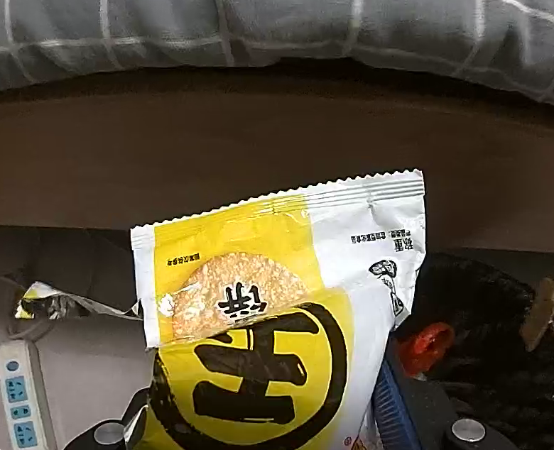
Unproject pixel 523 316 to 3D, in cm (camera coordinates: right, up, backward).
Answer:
(21.4, -7.7, -33.3)

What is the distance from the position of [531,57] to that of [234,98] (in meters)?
0.14

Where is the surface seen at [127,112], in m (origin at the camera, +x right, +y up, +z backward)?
(-0.079, 0.060, -0.218)

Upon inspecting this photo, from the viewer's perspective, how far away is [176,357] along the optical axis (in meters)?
0.08

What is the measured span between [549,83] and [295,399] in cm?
16.9

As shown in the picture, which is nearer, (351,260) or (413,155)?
(351,260)

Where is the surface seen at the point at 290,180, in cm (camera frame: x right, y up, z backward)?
(0.8, 2.8, -27.6)

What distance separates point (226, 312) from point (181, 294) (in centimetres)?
1.3

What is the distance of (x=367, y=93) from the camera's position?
20.4 cm

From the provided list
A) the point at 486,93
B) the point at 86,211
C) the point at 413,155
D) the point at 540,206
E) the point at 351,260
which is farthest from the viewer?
the point at 86,211

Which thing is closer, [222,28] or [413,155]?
[222,28]

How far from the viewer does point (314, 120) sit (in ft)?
0.72

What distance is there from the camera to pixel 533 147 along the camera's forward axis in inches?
8.71

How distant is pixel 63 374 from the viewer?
0.54 meters

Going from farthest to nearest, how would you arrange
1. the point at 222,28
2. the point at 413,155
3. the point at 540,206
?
the point at 540,206 → the point at 413,155 → the point at 222,28

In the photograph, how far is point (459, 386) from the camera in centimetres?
43.8

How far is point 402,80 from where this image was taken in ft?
0.66

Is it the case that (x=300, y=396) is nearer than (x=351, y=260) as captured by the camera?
Yes

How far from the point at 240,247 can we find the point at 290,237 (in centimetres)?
1.5

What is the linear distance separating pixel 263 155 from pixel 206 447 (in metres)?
0.20

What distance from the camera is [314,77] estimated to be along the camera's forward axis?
0.20 m

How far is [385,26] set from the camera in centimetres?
14.1

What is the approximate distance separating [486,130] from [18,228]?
2.226ft
